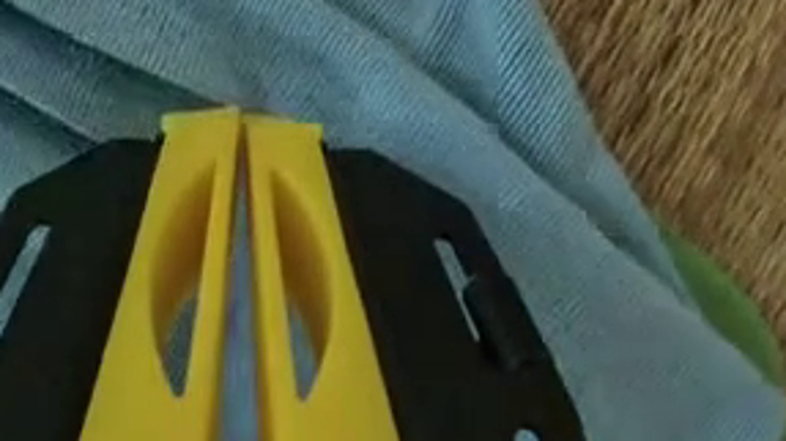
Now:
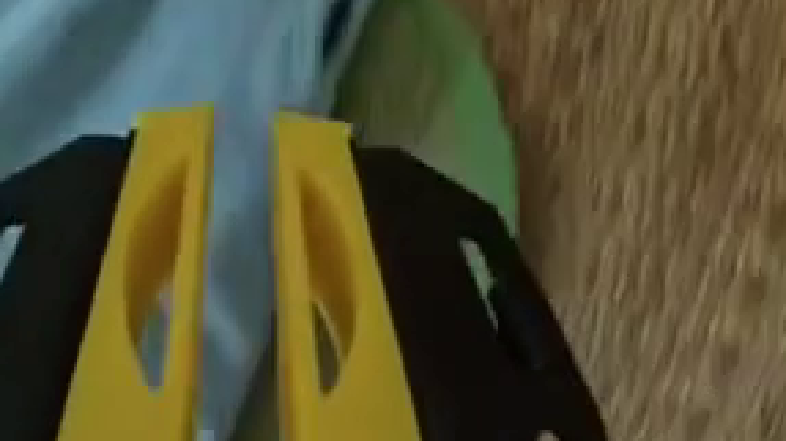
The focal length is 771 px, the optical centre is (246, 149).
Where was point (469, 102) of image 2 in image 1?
out of view
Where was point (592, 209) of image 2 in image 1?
out of view
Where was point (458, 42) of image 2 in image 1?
out of view
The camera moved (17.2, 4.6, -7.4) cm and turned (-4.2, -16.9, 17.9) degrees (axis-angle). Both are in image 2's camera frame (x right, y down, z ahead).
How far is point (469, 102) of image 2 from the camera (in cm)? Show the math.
Same point in image 1: out of view, so can't triangulate
Depth by eye ≈ 20.8 cm
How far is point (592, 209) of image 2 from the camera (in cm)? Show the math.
Same point in image 1: out of view, so can't triangulate
Depth by eye ≈ 20.0 cm
